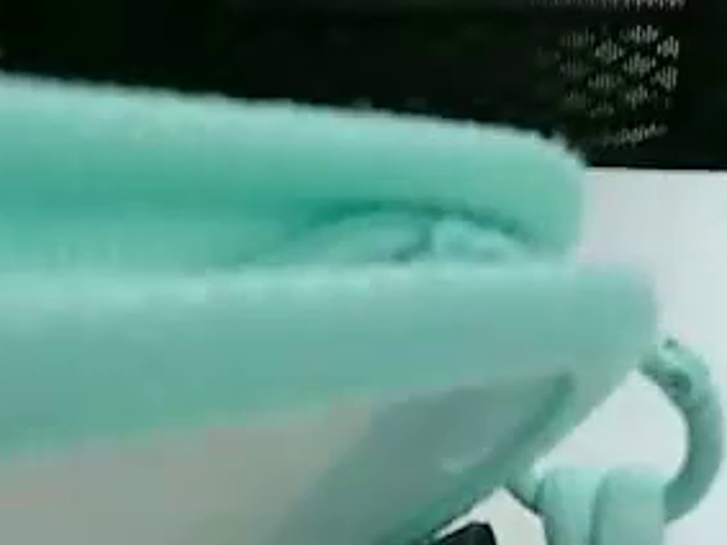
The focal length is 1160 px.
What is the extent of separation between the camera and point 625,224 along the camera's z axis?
376 mm

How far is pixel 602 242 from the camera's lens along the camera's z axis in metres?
0.370

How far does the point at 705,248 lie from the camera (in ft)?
1.195

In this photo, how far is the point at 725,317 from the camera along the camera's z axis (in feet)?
1.114

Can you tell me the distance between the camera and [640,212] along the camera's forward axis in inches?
14.98

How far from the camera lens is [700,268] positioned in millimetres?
357
